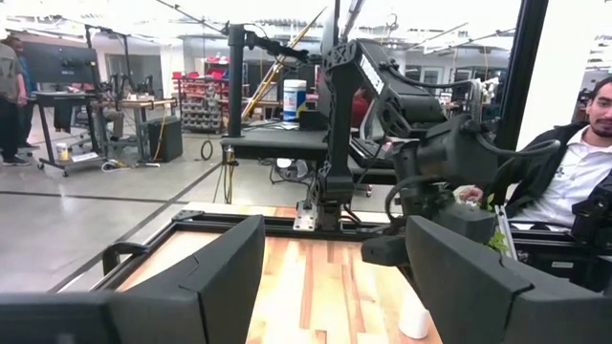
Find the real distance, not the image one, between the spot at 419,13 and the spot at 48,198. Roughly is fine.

461 cm

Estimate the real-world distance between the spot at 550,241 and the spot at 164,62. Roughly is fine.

478 cm

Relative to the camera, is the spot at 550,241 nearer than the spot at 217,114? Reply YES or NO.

YES

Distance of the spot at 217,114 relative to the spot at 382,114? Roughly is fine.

439 cm

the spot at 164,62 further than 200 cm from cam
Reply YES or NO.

YES

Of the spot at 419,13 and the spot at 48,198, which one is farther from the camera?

the spot at 419,13

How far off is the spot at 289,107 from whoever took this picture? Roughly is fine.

146 cm

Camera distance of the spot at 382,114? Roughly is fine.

42 cm

